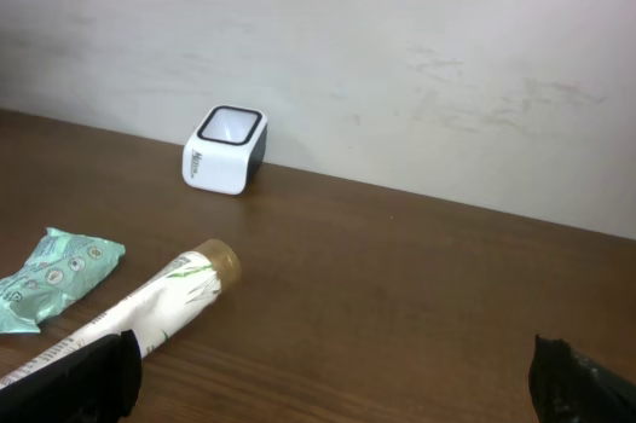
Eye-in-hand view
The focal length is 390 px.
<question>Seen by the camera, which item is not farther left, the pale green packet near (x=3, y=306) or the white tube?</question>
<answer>the white tube</answer>
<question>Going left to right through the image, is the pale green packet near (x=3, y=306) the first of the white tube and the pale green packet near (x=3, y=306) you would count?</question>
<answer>yes</answer>
